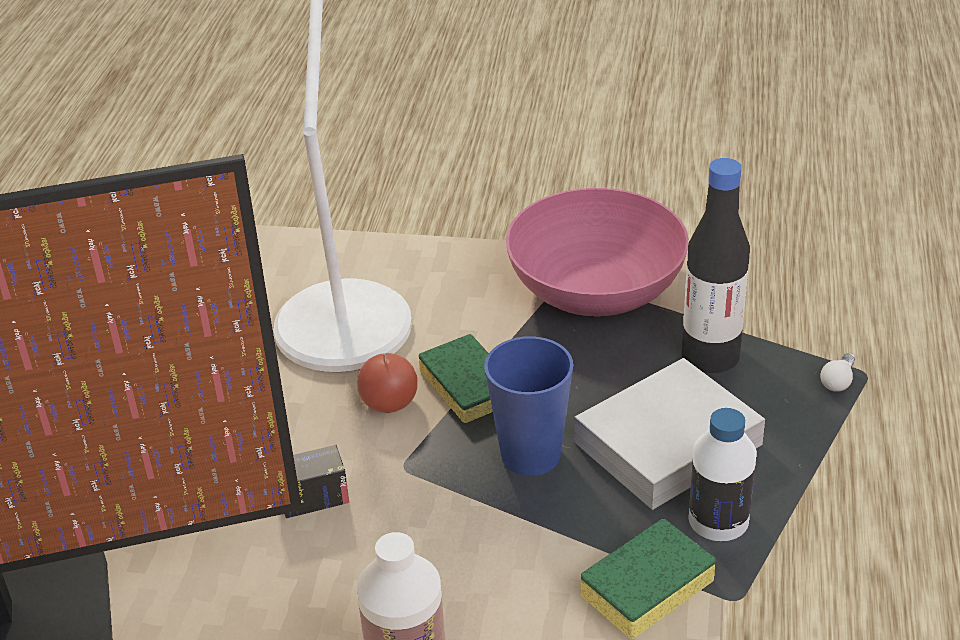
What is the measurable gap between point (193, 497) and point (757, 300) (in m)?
1.772

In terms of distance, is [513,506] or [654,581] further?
[513,506]

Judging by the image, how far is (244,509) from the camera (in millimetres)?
1237

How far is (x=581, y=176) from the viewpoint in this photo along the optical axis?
10.359 ft

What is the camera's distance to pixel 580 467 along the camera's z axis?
139.8 centimetres

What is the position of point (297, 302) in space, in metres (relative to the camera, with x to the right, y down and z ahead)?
(-0.198, -0.019, 1.586)

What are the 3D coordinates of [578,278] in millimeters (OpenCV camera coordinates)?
(109, -46, 1622)

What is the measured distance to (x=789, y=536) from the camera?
2329mm

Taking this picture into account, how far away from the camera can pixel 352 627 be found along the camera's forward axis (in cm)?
125.8

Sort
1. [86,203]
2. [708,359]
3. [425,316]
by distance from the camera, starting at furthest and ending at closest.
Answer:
[425,316], [708,359], [86,203]

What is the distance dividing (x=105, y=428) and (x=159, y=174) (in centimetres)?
23.5

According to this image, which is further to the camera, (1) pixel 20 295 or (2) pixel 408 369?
(2) pixel 408 369

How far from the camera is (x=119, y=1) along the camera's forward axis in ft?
12.788

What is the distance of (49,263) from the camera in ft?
3.425

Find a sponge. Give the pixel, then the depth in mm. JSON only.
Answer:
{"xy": [647, 578], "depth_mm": 1250}

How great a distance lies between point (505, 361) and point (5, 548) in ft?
1.552

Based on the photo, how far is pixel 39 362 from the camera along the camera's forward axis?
1094 millimetres

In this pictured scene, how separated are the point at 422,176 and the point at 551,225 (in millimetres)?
1561
